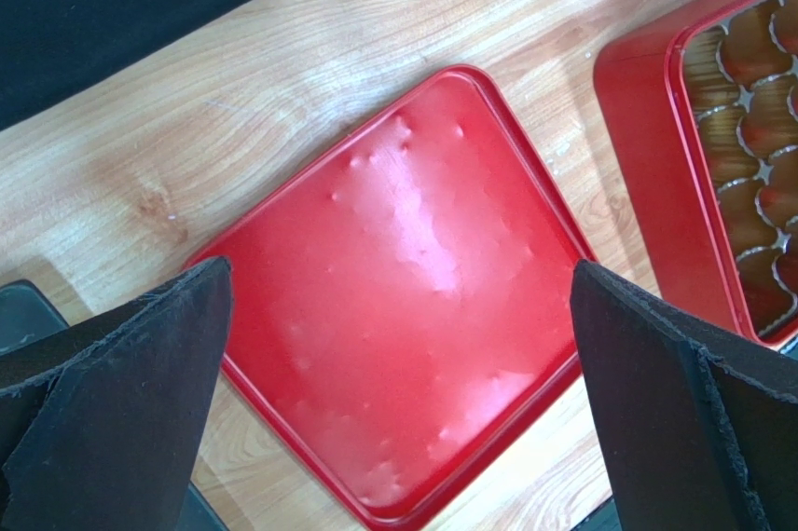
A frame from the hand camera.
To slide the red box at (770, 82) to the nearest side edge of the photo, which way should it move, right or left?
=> right
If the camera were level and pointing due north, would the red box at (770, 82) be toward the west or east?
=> east
